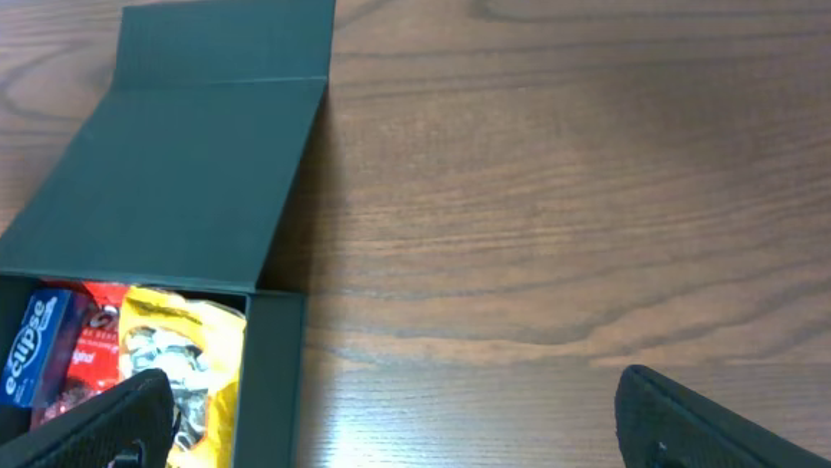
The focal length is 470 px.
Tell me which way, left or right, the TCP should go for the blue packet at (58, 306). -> Left.
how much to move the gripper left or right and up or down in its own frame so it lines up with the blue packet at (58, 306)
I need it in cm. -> 22.7 cm to the left, 10.6 cm down.
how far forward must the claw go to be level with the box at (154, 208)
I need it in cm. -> 21.5 cm.
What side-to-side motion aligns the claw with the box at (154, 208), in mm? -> 157 mm to the left.
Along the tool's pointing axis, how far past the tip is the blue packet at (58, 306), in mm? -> 194 mm.
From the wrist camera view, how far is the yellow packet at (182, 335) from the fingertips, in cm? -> 22.8 cm.
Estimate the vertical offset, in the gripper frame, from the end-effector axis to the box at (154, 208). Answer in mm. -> 42 mm down.
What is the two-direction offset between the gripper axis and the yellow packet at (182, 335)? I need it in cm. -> 12.6 cm to the left, 10.3 cm down.
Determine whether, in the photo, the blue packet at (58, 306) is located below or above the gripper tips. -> Above.
